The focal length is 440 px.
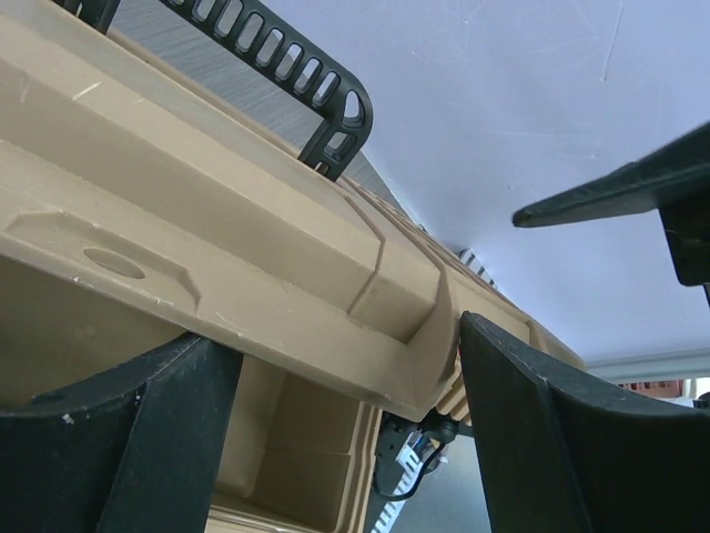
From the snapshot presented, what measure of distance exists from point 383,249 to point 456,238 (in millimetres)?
629

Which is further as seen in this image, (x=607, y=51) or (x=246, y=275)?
(x=607, y=51)

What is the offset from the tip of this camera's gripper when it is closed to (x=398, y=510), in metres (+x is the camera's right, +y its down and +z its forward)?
(0.056, 0.280, 0.382)

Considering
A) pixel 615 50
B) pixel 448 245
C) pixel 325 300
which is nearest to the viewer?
pixel 325 300

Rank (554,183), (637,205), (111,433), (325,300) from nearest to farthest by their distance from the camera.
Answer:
(111,433)
(325,300)
(637,205)
(554,183)

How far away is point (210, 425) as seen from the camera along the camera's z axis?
0.376ft

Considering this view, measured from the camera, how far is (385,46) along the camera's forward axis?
0.62 metres

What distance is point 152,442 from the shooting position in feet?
0.27

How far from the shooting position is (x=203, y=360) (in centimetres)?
10.9

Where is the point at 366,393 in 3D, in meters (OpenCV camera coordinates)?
(0.003, 0.037, 0.130)

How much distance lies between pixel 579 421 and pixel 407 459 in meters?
0.54

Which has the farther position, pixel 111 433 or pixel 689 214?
pixel 689 214

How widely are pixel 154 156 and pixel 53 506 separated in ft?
0.27

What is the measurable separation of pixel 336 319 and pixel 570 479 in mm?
84

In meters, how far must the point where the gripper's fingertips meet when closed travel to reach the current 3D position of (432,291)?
0.03

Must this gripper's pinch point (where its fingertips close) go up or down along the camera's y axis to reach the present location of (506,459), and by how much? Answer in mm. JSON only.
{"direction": "down", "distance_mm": 27}

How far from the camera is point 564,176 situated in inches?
23.24

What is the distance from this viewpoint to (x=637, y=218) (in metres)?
0.57

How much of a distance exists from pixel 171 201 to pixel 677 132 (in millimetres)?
577

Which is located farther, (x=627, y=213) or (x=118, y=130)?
(x=627, y=213)

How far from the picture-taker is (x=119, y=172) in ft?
0.37

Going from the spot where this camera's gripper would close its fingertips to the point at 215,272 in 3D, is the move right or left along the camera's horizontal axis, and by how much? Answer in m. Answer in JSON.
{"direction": "left", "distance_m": 0.037}

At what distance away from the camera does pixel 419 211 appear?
73.7cm

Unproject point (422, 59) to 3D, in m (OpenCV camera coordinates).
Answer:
(0.093, -0.290, 0.601)

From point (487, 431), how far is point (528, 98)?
547 millimetres

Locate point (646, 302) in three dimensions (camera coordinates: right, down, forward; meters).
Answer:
(0.428, 0.050, 0.634)

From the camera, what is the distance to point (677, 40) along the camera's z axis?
445mm
